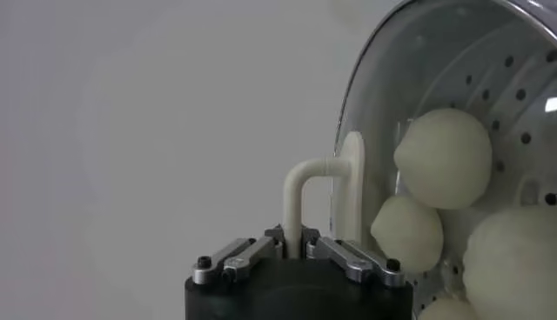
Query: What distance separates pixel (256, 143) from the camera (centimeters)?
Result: Depth: 50 cm.
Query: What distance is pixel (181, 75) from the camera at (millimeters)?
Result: Roughly 480 mm from the viewpoint.
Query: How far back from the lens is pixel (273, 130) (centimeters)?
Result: That's 50 cm.
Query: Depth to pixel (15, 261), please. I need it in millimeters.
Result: The camera is 472 mm from pixel (15, 261).
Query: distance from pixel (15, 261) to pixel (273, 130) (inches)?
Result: I'd say 19 in.
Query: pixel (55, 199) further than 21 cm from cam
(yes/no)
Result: yes
